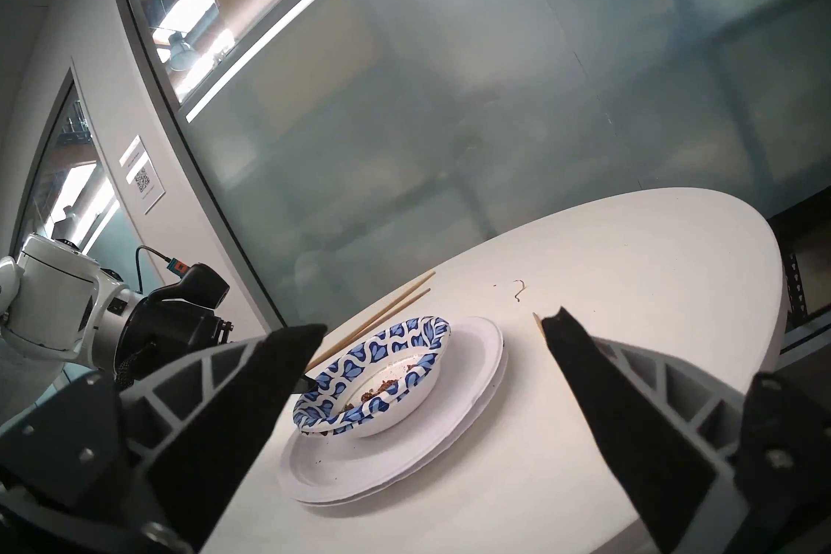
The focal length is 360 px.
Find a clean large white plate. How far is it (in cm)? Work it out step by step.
Location: (326, 470)
Edge pixels: (290, 497), (503, 347)
Span in pixels = √((503 − 290)² + (497 − 347)²) = 261 px
Actual span ≈ 22.0 cm
Distance = focal length × actual span / span in pixels = 360 × 22.0 / 261 = 30.3 cm
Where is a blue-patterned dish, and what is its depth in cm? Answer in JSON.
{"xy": [404, 353], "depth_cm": 43.3}
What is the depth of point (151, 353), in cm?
25.8
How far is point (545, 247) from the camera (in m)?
0.65
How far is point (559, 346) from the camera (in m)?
0.09
